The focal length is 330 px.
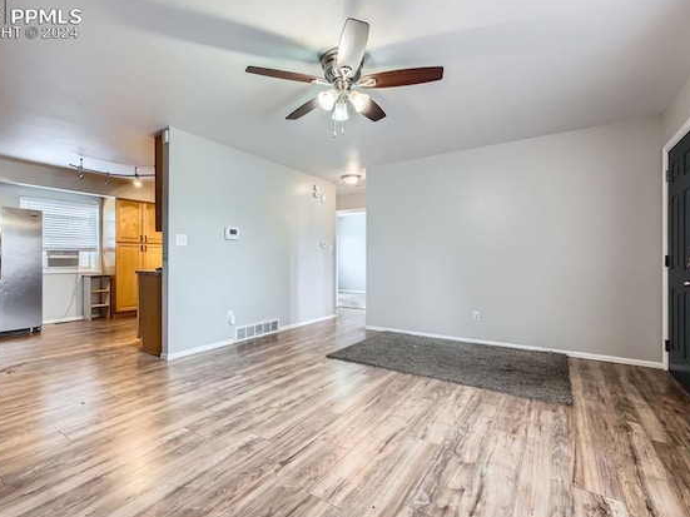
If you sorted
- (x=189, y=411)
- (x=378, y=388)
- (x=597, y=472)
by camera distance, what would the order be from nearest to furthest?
(x=597, y=472) → (x=189, y=411) → (x=378, y=388)

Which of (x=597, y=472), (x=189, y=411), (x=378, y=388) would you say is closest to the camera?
(x=597, y=472)

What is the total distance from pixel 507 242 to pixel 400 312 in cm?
176

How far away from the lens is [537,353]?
399 cm

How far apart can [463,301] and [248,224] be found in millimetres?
3164

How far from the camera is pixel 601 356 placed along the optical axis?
3.83 meters

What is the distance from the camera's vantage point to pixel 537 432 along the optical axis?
2.21m

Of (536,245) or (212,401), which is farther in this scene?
(536,245)

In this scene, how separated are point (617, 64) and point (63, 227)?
787 cm

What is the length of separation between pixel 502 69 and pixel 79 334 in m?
6.15

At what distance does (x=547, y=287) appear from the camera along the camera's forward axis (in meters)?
4.10

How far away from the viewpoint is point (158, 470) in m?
1.69

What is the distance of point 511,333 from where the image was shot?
4297 mm

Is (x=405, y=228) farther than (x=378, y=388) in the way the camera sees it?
Yes

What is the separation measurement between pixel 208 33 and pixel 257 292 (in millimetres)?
3357

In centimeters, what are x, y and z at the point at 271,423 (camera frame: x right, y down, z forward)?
(-51, 113, 223)

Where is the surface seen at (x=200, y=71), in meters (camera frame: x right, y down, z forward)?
(-1.13, -1.46, 2.54)

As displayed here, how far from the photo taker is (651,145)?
11.9ft

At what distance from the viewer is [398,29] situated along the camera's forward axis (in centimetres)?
214

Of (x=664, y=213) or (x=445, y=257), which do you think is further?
(x=445, y=257)

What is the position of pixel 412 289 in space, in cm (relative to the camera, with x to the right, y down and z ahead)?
(99, 47, 498)

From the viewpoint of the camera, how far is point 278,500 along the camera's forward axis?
152cm

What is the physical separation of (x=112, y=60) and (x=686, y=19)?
3782 millimetres
